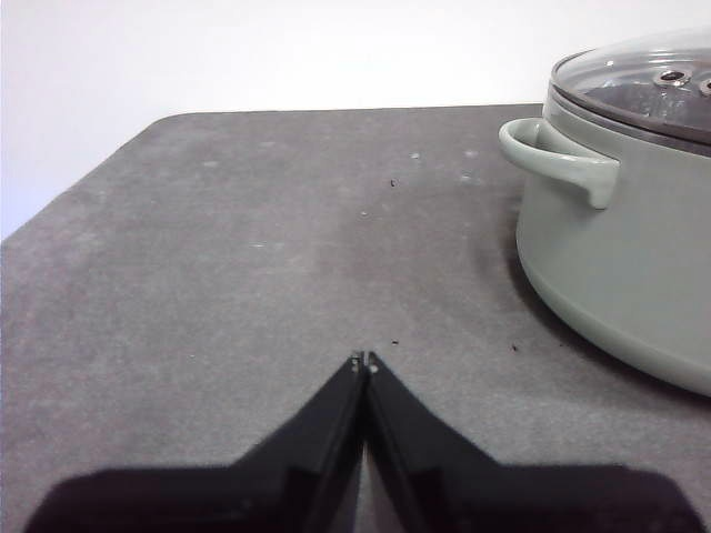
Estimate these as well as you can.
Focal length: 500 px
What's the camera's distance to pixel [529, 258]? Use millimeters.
From the viewpoint of this photo, pixel [529, 258] is 318mm away.

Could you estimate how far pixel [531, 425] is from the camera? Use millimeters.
Relative to the camera, pixel [531, 425] sits at a depth of 257mm.

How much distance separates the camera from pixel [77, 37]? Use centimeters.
The estimated depth of pixel [77, 37] from the camera is 70.6cm.

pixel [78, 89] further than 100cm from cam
nope

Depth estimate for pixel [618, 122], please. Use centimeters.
From where the picture was taken, pixel [618, 122] is about 23.1cm away.

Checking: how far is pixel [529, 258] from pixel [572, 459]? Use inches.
Pixel [529, 258] and pixel [572, 459] sit about 4.9in from each other.

